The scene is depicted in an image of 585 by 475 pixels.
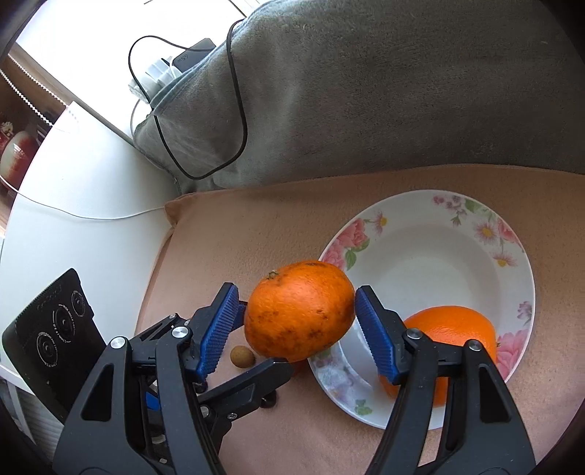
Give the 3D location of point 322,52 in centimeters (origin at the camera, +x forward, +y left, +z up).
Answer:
(10.9, -1.8, 11.3)

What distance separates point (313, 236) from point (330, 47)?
183 mm

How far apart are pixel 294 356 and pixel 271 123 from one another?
0.611ft

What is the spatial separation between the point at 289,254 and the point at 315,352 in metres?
0.143

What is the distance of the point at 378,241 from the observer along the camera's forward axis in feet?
0.588

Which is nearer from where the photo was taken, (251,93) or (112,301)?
(251,93)

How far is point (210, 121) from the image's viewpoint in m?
0.212

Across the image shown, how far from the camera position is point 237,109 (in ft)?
0.632

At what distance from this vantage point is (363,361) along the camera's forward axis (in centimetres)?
14.6

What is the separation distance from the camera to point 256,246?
0.283 m

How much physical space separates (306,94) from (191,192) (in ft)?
1.185

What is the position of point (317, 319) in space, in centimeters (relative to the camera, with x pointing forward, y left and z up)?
(10.7, -1.2, -4.4)

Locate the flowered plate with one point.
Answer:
(512, 278)

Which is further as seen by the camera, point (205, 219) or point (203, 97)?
point (205, 219)

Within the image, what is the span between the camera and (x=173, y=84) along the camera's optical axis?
18.1 centimetres

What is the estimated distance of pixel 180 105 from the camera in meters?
0.192

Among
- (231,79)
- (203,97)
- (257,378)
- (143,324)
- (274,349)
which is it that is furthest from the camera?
(143,324)

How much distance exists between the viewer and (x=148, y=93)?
0.211 meters
